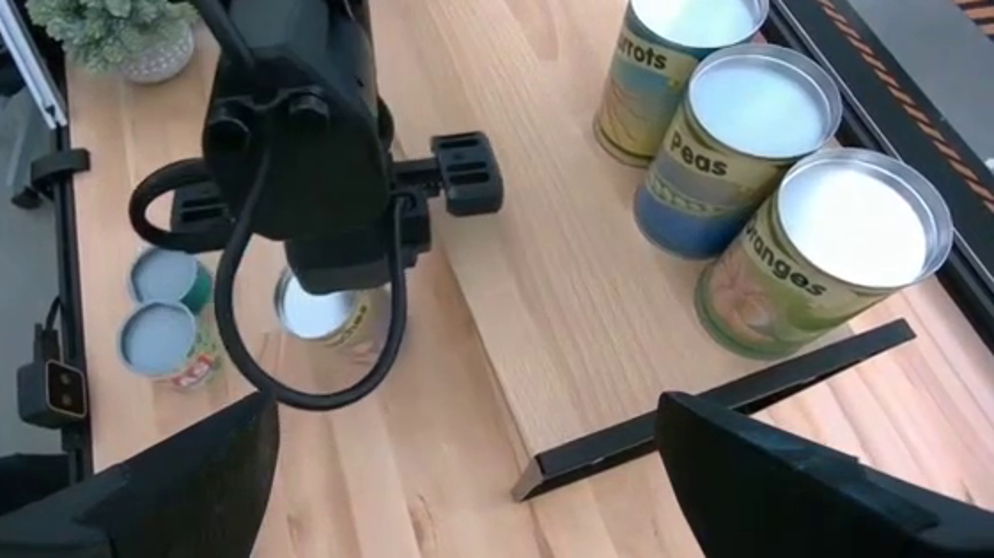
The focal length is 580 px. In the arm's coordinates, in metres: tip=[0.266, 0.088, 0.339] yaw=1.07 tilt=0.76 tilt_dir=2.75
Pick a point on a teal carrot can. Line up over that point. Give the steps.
Teal carrot can: at (681, 23)
Where the gripper would land: (483, 519)
Gap right in the picture ≈ 0.109 m
Gap up in the picture ≈ 0.223 m
Picture right, in the arm's axes = (cos(yaw), sin(yaw)) = (cos(1.07), sin(1.07)) = (0.480, 0.877)
Picture up, in the arm's axes = (-sin(yaw), cos(yaw)) = (-0.877, 0.480)
Move = gap right × picture right + gap up × picture up = 0.109 × (0.480, 0.877) + 0.223 × (-0.877, 0.480) = (-0.143, 0.203) m
Target = tip + move = (0.266, 0.088) + (-0.143, 0.203) = (0.123, 0.291) m
Length of the move = √((-0.143)² + 0.203²) = 0.248 m
Lined up to begin with (within 0.02 m)? 0.248 ≥ 0.02, so no
